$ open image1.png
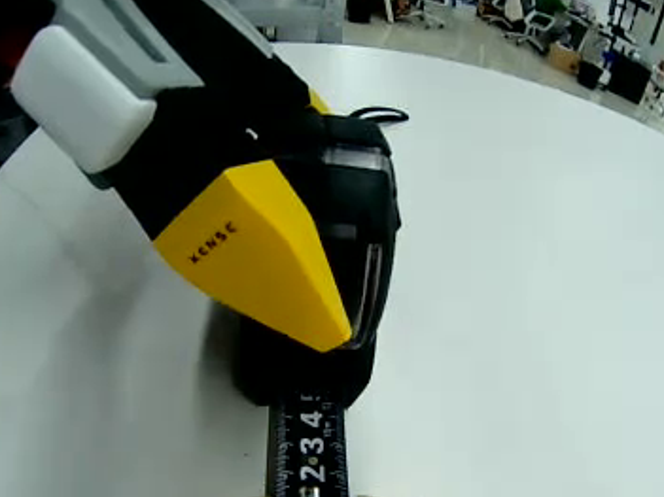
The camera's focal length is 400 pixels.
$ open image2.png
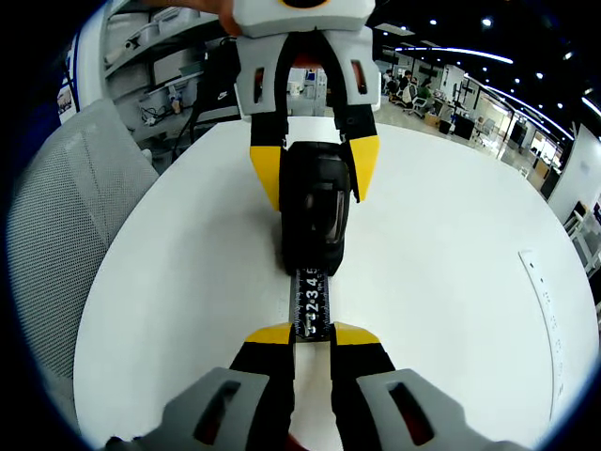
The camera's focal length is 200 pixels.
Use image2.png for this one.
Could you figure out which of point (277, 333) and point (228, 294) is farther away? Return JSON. {"value": "point (228, 294)"}
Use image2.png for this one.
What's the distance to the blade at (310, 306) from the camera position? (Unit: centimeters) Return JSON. {"value_cm": 12.2}
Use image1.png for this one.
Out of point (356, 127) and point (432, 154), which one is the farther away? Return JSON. {"value": "point (432, 154)"}
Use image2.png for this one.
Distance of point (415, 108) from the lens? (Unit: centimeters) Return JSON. {"value_cm": 376.5}
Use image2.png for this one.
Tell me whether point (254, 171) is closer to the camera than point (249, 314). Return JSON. {"value": false}
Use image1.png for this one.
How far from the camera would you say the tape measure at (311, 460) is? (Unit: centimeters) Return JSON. {"value_cm": 10.8}
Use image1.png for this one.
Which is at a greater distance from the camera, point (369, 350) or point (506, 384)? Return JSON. {"value": "point (506, 384)"}
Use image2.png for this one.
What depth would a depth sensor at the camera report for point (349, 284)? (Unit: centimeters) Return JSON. {"value_cm": 15.4}
